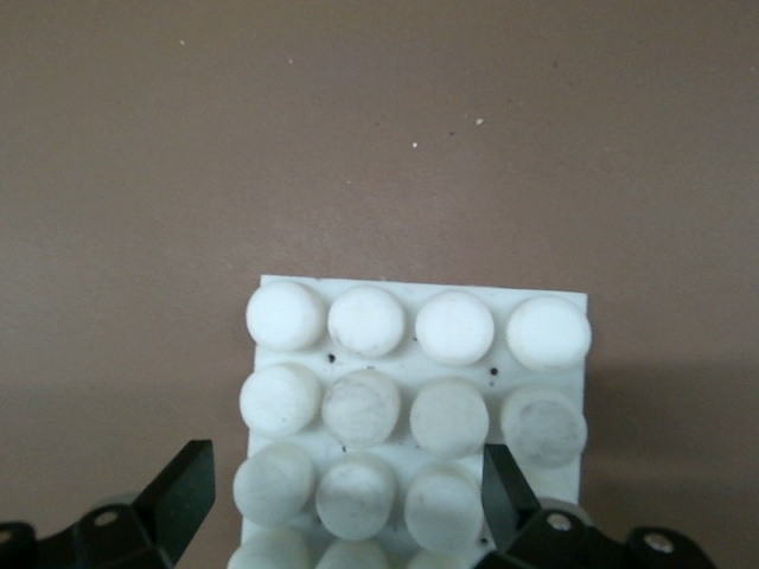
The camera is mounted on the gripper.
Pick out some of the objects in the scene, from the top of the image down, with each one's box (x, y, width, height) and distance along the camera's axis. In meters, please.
1. white round cap: [245, 281, 81, 70]; 0.168 m
2. white round cap: [327, 286, 79, 73]; 0.162 m
3. white round cap: [415, 290, 80, 76]; 0.159 m
4. white round cap: [506, 295, 86, 77]; 0.152 m
5. white round cap: [240, 364, 81, 73]; 0.166 m
6. white round cap: [323, 370, 78, 77]; 0.161 m
7. white round cap: [410, 378, 80, 81]; 0.157 m
8. white round cap: [500, 385, 87, 83]; 0.150 m
9. white round cap: [232, 443, 83, 83]; 0.162 m
10. white round cap: [315, 454, 80, 87]; 0.158 m
11. white round cap: [404, 463, 80, 91]; 0.154 m

